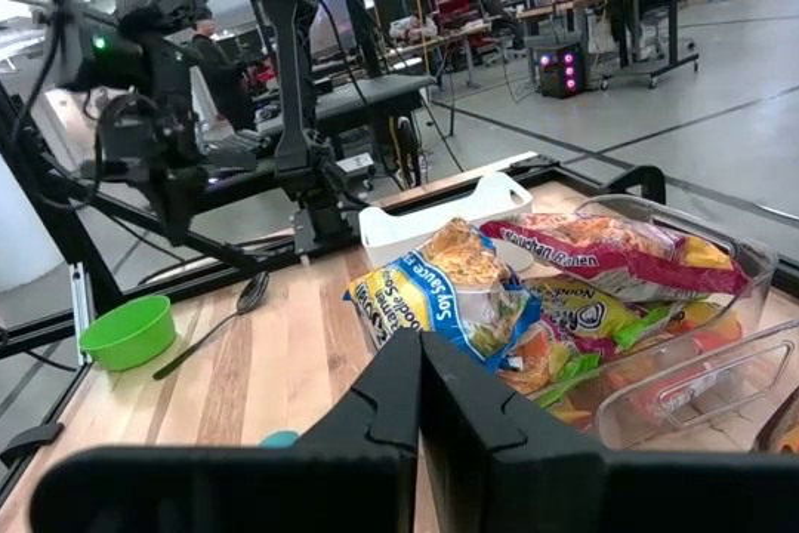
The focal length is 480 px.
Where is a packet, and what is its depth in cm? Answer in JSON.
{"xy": [642, 261], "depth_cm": 27.9}
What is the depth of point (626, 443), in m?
0.326
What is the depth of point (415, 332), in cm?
10.2
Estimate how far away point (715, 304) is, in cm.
31.3
